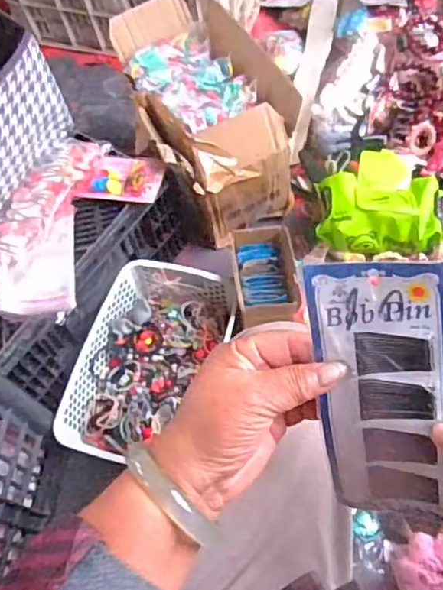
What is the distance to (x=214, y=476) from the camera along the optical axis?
32.5 cm

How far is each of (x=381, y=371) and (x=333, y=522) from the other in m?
0.178

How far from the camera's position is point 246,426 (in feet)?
1.054

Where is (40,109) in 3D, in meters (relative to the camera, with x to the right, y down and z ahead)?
(-0.245, -0.255, 0.837)

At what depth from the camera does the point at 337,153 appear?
3.485 feet

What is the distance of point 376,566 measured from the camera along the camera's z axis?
76.2 centimetres

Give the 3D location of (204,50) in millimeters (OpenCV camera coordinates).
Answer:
(-23, -403, 975)

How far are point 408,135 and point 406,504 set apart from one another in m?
0.824

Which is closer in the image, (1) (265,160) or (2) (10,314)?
(2) (10,314)

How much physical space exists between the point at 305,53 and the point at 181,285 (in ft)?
1.946

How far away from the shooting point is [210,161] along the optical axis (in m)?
0.854

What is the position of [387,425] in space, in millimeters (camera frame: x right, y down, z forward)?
(98, 76, 333)

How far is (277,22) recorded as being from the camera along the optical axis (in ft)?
4.266

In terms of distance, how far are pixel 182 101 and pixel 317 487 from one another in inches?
27.23

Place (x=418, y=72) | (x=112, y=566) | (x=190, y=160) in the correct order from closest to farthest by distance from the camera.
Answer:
(x=112, y=566)
(x=190, y=160)
(x=418, y=72)

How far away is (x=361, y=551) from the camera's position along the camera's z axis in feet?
2.524

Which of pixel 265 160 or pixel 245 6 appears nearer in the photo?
pixel 265 160

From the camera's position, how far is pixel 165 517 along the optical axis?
0.321 meters

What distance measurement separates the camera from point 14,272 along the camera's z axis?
2.631 ft

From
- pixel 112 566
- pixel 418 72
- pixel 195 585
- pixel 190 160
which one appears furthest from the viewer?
pixel 418 72

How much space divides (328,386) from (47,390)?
62.8cm

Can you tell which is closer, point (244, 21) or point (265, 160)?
point (265, 160)

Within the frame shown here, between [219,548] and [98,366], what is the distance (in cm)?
54.6
